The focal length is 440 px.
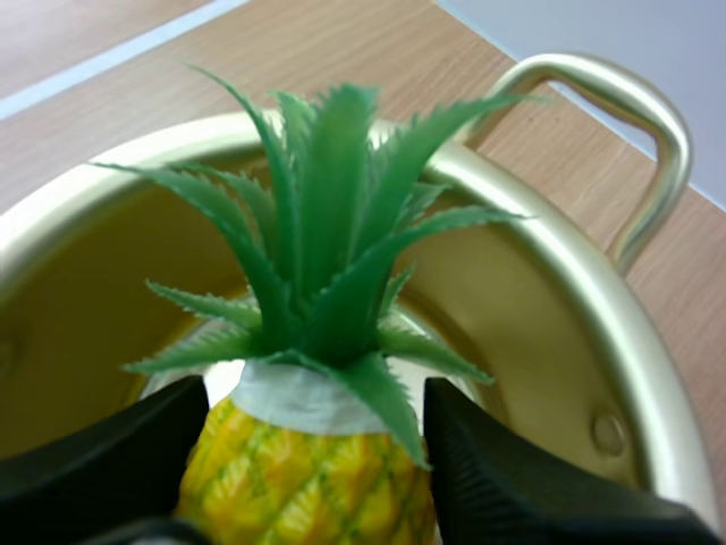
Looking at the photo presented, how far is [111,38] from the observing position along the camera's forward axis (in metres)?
0.23

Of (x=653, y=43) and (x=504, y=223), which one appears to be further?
(x=653, y=43)

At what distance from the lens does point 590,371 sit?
0.328 ft

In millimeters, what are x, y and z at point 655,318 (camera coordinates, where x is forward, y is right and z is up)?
(175, 116, -17)

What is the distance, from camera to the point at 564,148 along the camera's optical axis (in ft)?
0.69

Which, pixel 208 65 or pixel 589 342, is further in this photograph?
pixel 208 65

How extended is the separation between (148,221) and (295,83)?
0.13 metres

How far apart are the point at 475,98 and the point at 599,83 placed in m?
0.13

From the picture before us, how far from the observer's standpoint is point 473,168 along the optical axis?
10.8 cm

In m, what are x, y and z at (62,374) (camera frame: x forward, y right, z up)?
(0.121, -0.084, -0.027)

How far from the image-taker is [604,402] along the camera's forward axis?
9.7cm

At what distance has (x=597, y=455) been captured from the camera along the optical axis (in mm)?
101

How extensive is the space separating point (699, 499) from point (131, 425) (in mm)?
106

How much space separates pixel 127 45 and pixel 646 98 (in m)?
0.24

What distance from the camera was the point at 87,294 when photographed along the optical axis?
117 mm

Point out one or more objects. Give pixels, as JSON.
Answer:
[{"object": "loop handle", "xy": [634, 137]}]

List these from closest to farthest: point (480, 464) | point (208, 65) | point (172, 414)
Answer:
point (480, 464) → point (172, 414) → point (208, 65)

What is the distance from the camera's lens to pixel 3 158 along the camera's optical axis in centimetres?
19.3
